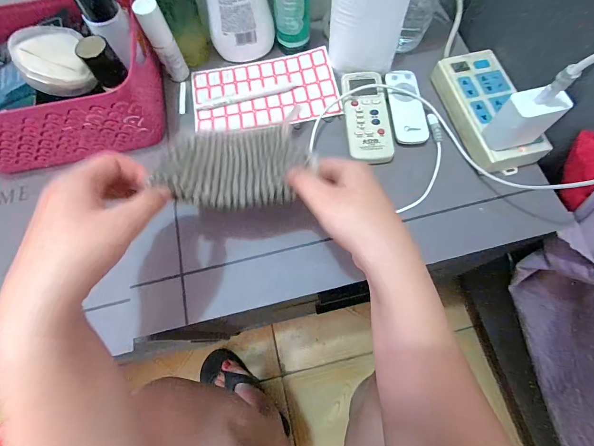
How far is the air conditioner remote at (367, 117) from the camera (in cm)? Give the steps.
Edge pixels: (360, 72), (374, 163)
Real size across the view: about 12.1 cm
Apparent size = sqrt((374 - 360)^2 + (163 - 72)^2) = 92 px
Focal length: about 310 px
Distance = focal length * real size / apparent size = 310 * 12.1 / 92 = 40.8 cm
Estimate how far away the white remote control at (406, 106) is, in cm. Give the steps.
Edge pixels: (399, 70), (414, 145)
Real size across the view: about 10.0 cm
Apparent size = sqrt((414 - 399)^2 + (145 - 70)^2) = 76 px
Distance = focal length * real size / apparent size = 310 * 10.0 / 76 = 40.8 cm
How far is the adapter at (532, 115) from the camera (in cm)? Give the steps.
Edge pixels: (495, 151), (562, 91)
Real size across the view: about 9.7 cm
Apparent size = sqrt((562 - 495)^2 + (151 - 91)^2) = 90 px
Distance = focal length * real size / apparent size = 310 * 9.7 / 90 = 33.4 cm
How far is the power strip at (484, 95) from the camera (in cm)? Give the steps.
Edge pixels: (445, 58), (516, 172)
Real size across the view: about 16.9 cm
Apparent size = sqrt((516 - 445)^2 + (172 - 58)^2) = 134 px
Distance = focal length * real size / apparent size = 310 * 16.9 / 134 = 39.1 cm
